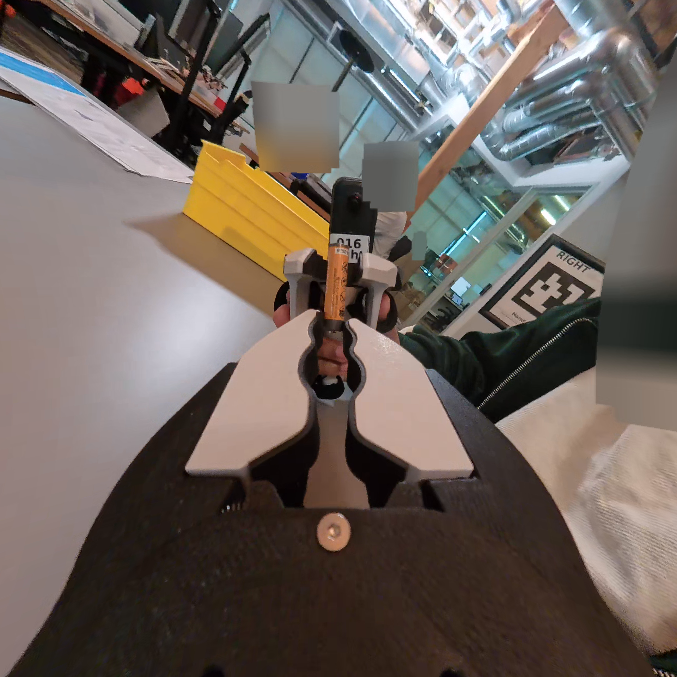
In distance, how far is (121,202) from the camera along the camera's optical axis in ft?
1.085

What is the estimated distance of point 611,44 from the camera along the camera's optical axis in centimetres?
168.3

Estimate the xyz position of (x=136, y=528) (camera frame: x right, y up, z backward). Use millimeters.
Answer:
(-39, -36, -54)

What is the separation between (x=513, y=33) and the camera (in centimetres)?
279.3

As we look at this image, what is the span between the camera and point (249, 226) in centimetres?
42.6

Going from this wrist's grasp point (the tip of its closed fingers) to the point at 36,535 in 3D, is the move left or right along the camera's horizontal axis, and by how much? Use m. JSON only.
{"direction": "left", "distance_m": 0.112}

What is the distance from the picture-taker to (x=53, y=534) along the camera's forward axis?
10.9 cm

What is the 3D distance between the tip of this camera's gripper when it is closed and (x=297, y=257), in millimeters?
40

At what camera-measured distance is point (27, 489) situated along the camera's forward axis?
114 mm

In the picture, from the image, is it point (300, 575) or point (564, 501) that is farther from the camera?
point (564, 501)

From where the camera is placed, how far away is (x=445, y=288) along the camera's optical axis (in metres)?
3.988

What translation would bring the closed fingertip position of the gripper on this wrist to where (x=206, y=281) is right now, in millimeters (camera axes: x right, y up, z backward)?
(-148, 55, -177)

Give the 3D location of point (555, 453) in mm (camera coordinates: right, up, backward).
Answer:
(213, -113, -278)

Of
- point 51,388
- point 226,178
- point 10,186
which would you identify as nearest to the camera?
point 51,388

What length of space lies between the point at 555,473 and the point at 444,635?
308 mm

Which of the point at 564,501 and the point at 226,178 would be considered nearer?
the point at 564,501

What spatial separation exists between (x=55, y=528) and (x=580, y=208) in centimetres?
361.1

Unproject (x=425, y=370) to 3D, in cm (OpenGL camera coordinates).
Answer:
(2.8, -1.0, -9.3)

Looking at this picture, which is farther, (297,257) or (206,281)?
(206,281)

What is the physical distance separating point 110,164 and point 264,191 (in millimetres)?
212

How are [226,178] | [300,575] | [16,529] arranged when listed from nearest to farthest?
[300,575] → [16,529] → [226,178]

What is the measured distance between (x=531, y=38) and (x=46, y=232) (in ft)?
11.171

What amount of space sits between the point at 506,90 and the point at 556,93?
14.54 inches

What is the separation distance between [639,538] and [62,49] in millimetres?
6343

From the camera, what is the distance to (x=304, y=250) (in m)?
0.158

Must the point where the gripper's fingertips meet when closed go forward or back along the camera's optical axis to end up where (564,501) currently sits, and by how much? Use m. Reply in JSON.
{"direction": "forward", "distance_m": 0.106}

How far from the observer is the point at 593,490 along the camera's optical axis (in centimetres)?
24.1
